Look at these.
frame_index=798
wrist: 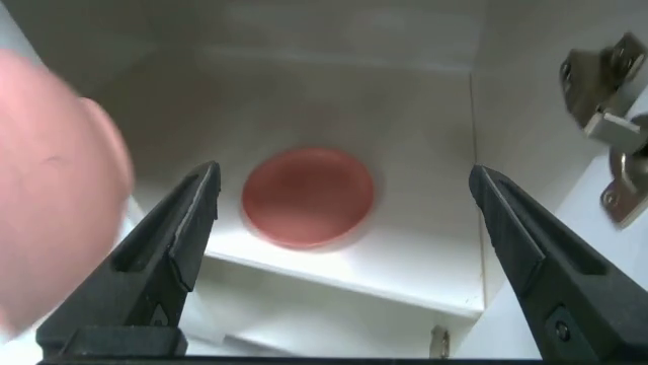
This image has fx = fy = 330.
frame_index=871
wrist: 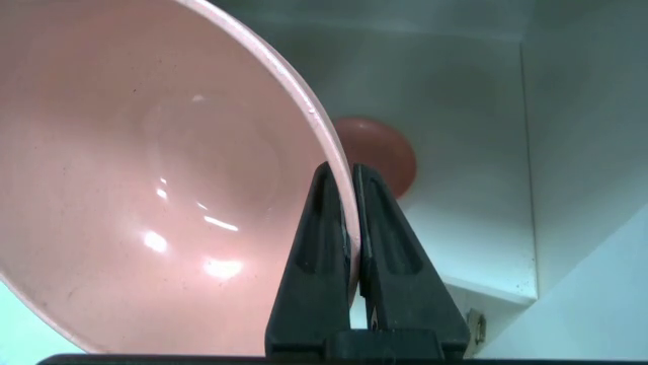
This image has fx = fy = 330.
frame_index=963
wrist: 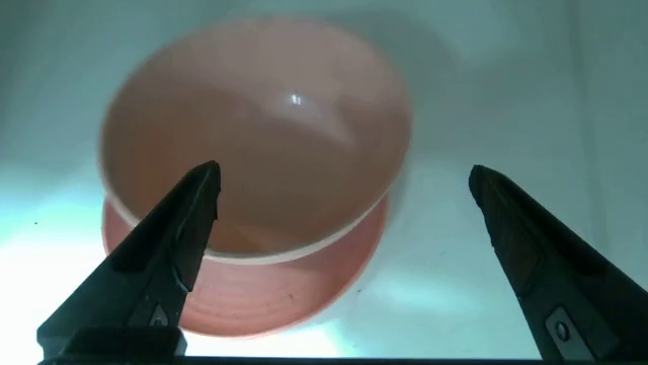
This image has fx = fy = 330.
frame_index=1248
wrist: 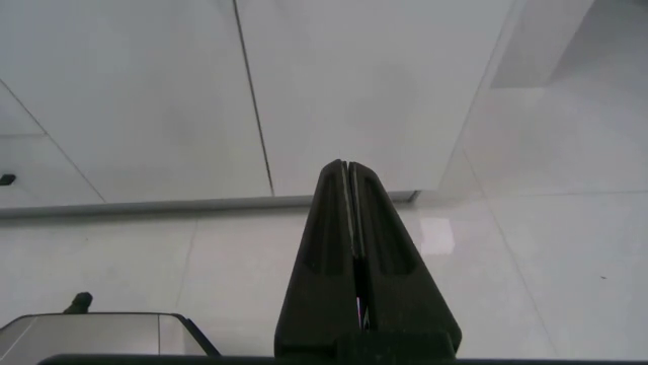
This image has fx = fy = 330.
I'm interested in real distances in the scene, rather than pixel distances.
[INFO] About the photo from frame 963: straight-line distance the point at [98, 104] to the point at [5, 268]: 13.7 centimeters.
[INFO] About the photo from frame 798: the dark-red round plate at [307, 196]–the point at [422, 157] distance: 19.2 centimeters.
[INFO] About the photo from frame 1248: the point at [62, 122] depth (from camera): 56.4 centimeters.
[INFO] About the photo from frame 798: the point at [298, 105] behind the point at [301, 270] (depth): 25.4 centimeters.
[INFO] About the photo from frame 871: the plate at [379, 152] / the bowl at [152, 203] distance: 33.2 centimeters.
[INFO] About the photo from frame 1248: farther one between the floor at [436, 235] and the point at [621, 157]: The point at [621, 157].
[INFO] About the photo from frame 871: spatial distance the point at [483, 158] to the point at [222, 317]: 39.0 centimeters.
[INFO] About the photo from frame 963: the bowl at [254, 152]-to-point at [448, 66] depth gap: 4.1 centimeters.
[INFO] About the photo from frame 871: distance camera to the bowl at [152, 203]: 16.5 centimeters.
